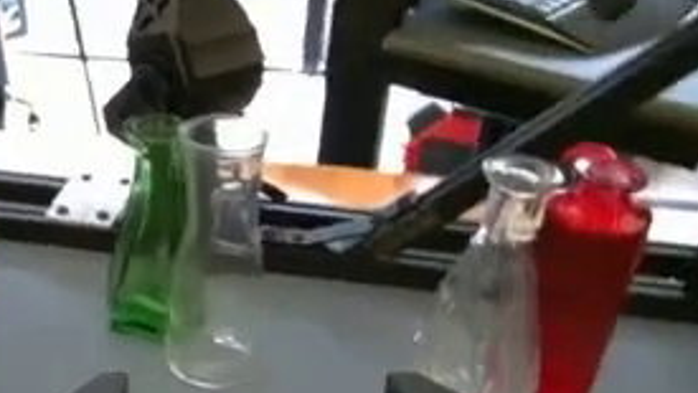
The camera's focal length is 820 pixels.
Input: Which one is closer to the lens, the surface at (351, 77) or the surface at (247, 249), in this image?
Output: The surface at (247, 249)
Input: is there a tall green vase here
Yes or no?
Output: Yes
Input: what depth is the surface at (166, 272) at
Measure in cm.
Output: 46.8 cm
